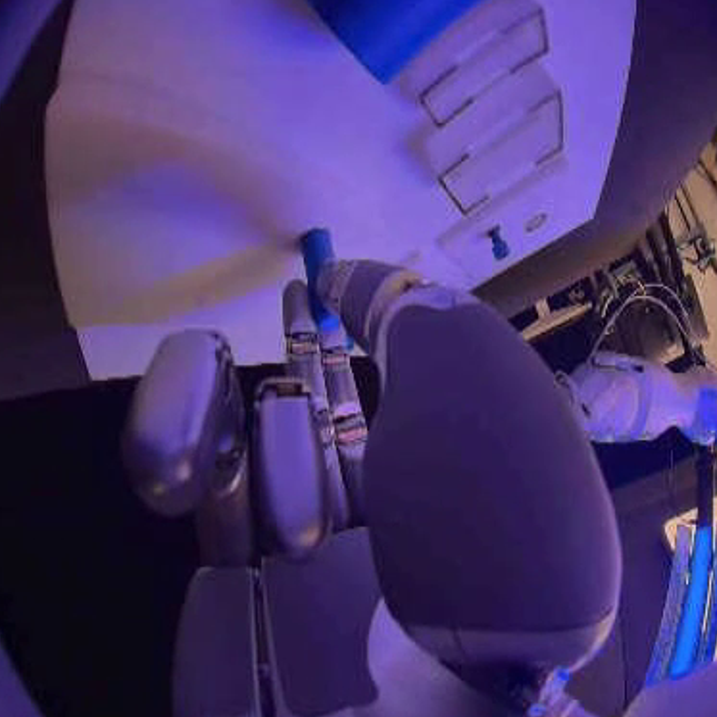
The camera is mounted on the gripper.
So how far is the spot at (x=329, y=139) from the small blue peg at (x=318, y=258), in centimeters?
4.6 cm.

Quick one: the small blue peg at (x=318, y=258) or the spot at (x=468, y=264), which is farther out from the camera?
The spot at (x=468, y=264).

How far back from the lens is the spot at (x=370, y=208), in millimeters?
142 mm.

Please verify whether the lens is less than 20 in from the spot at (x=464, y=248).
Yes.

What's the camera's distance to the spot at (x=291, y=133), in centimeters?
8.9 cm.

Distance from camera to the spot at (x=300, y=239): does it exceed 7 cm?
Yes.

